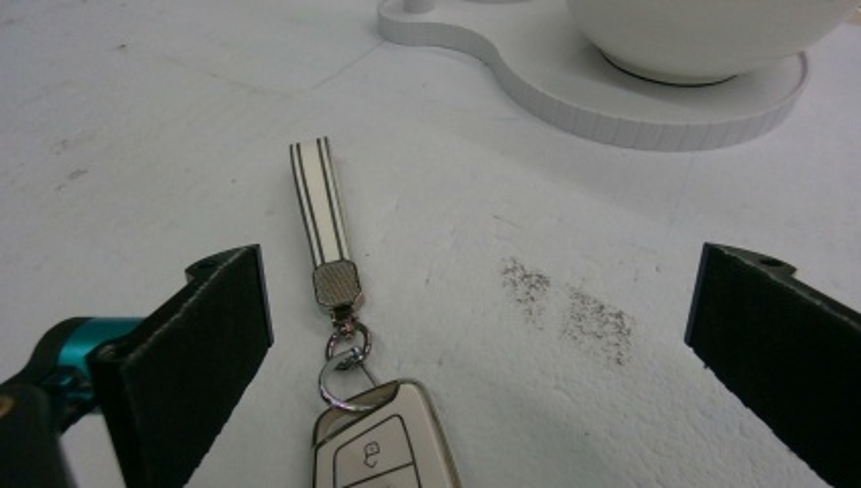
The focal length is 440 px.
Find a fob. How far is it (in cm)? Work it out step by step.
Pixel: (380, 448)
Edges: (315, 434), (441, 434)
Size in the image = 441 - 315 = 126 px
Real size ≈ 3.4 cm
Depth = focal length * real size / size in the image = 440 * 3.4 / 126 = 11.9 cm
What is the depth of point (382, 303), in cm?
16.0
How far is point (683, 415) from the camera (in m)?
0.13
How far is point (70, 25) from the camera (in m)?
0.34
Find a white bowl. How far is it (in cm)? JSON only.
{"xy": [679, 41], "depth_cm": 18.8}
